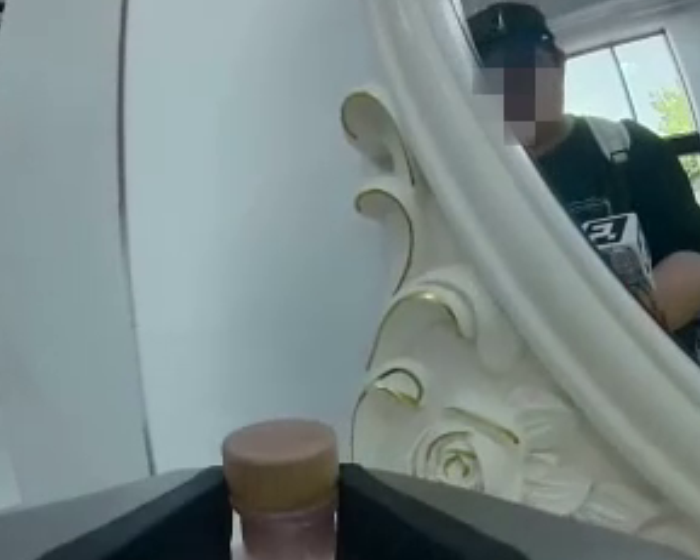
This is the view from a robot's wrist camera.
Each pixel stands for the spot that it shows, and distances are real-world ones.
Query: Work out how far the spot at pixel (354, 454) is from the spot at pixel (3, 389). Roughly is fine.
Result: Roughly 56 cm.
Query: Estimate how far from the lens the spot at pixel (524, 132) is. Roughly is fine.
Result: The camera is 18 cm from the spot at pixel (524, 132).
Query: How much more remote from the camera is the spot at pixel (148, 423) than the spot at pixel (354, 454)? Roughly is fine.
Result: 34 cm, approximately.
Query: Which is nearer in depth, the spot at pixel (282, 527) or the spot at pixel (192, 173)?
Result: The spot at pixel (282, 527) is nearer.
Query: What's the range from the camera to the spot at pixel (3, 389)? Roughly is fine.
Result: Its depth is about 40 cm.
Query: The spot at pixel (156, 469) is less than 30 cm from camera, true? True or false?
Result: False.
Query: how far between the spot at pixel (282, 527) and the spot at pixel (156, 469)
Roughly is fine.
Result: Approximately 66 cm.
